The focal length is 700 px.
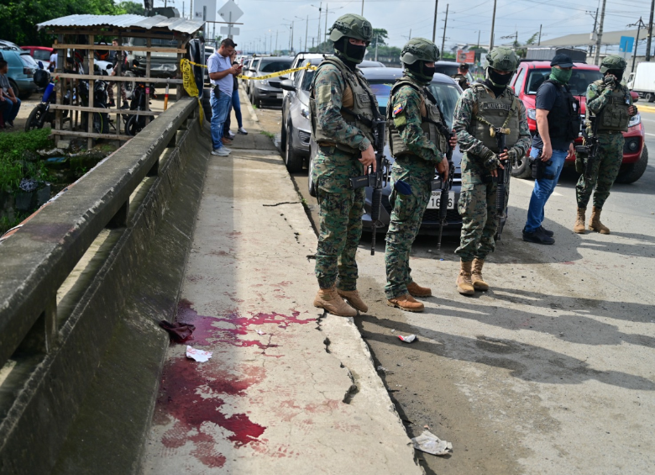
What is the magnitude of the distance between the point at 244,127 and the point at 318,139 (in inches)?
477

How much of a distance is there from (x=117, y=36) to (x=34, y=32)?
2783 cm

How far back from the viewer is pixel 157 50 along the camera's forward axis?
11.3 meters

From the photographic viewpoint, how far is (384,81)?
877cm

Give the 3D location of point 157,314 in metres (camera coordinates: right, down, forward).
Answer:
(-0.94, 0.42, 3.85)

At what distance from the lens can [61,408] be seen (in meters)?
2.27

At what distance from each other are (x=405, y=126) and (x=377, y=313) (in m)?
1.39

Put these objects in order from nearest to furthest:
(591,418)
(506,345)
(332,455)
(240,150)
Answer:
(332,455) < (591,418) < (506,345) < (240,150)

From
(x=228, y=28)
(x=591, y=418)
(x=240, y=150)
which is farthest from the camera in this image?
(x=228, y=28)

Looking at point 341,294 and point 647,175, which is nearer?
point 341,294

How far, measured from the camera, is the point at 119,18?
12.1 m

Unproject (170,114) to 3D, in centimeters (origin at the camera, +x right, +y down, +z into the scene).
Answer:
(-170, -133, 757)

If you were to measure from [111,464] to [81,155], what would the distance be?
10420mm

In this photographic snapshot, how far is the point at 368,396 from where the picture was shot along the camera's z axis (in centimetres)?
350

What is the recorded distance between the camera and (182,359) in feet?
11.9

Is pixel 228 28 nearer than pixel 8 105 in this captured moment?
No

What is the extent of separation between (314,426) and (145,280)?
1507 millimetres

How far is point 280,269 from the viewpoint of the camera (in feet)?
17.9

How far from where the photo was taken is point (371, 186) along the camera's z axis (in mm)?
4750

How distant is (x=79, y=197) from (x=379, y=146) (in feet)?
7.89

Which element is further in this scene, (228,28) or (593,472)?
(228,28)

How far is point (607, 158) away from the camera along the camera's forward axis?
803 centimetres

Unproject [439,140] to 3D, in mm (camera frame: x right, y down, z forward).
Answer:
(828, -713, 5148)
